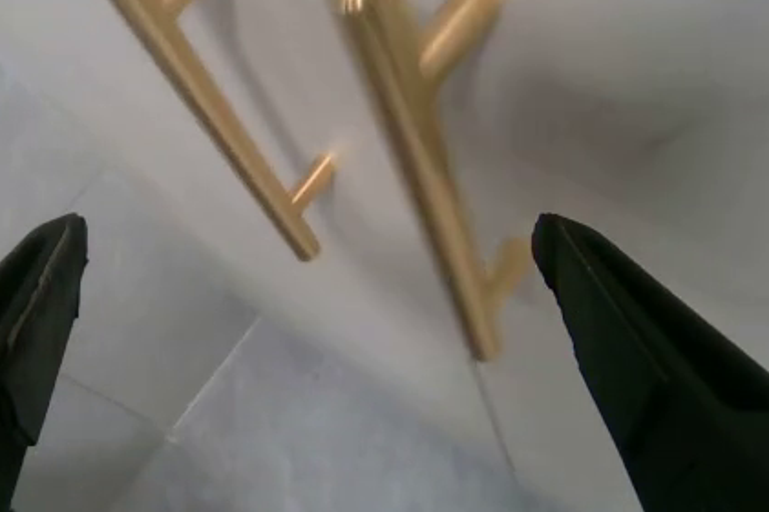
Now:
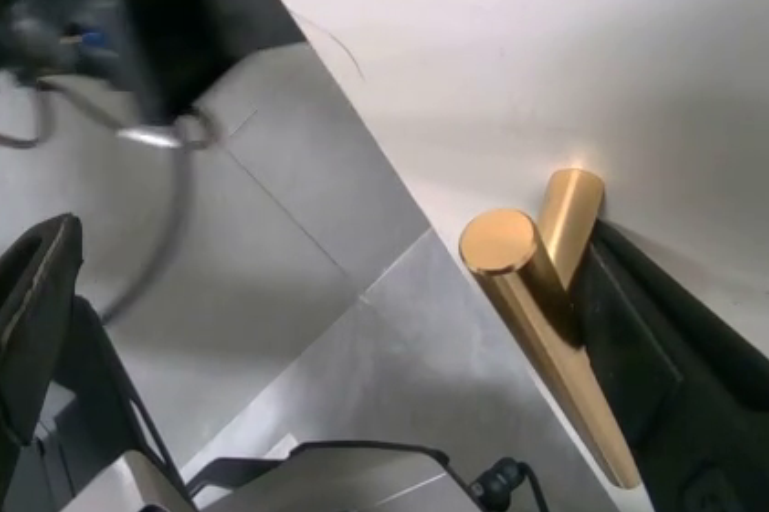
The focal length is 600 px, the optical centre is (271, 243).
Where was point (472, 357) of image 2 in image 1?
[284, 497]
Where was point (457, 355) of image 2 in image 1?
[268, 495]
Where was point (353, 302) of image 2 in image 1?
[159, 445]
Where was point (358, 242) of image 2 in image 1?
[151, 389]
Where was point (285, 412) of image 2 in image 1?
out of view
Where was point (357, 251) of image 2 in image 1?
[151, 398]
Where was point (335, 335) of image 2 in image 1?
[144, 486]
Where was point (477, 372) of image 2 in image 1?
out of view
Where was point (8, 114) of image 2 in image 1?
out of view
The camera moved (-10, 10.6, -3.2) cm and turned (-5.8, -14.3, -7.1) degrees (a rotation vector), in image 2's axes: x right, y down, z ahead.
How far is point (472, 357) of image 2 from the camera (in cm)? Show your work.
In image 1: (284, 497)
Lens distortion: small
Without the rotation = (284, 497) rotated by (5.8, 14.3, 7.1) degrees = (406, 443)
Disparity in y = 443 - 357 = 86 px
Pixels from centre = 443 - 243 = 200 px
Depth = (focal length · move down - pixels from centre · move ahead) / disparity = (600 · 10.6 - 200 · (-3.2)) / 86 = (6360 - (-640)) / 86 = 7000 / 86 = 81.4 cm
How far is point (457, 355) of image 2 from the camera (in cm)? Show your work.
In image 1: (268, 495)
Lens distortion: small
Without the rotation = (268, 495) rotated by (5.8, 14.3, 7.1) degrees = (390, 438)
Disparity in y = 438 - 355 = 83 px
Pixels from centre = 438 - 243 = 195 px
Depth = (focal length · move down - pixels from centre · move ahead) / disparity = (600 · 10.6 - 195 · (-3.2)) / 83 = (6360 - (-624)) / 83 = 6984 / 83 = 84.1 cm
